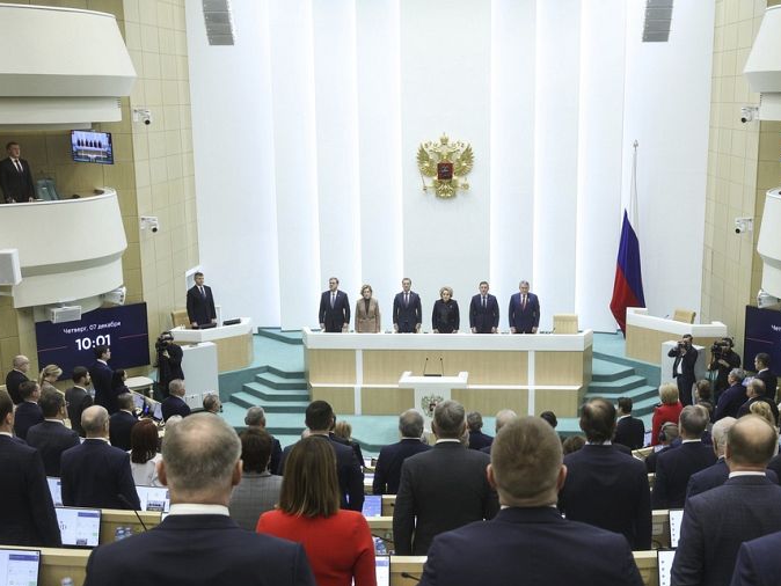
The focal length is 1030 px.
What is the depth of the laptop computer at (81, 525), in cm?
608.6
